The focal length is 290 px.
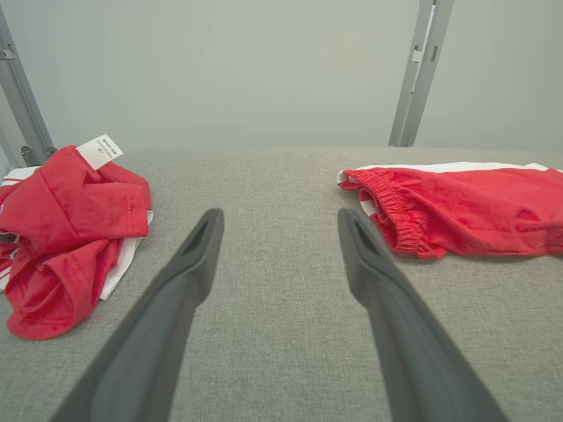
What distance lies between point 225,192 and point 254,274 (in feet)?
0.45

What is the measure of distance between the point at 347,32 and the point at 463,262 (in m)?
0.62

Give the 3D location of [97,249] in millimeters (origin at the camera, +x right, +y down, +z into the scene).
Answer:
(-150, 32, 228)

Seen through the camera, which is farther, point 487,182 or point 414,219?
point 487,182

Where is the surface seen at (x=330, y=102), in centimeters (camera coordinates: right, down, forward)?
(13.0, -28.9, 75.5)

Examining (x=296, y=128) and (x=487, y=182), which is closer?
(x=487, y=182)

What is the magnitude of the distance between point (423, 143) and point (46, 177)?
878 mm

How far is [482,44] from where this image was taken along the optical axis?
68.8 centimetres

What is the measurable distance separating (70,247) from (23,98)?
750 mm

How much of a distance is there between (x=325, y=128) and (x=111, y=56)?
573 mm

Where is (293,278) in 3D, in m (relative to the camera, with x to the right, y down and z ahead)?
(0.010, 0.057, 0.246)

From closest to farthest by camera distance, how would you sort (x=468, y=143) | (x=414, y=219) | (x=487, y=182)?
(x=414, y=219)
(x=487, y=182)
(x=468, y=143)

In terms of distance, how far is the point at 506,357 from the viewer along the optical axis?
0.659ft

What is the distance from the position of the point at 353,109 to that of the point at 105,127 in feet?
2.24

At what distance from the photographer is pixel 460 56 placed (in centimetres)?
70.4

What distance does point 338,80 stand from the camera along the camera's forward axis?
0.72 meters

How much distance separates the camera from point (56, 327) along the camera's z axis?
0.668 feet

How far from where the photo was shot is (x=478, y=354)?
202mm

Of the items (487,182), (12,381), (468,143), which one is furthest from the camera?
(468,143)

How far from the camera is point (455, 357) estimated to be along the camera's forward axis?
0.06 m

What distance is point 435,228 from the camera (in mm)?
264

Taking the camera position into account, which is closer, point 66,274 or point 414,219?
point 66,274

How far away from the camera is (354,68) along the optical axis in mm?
711
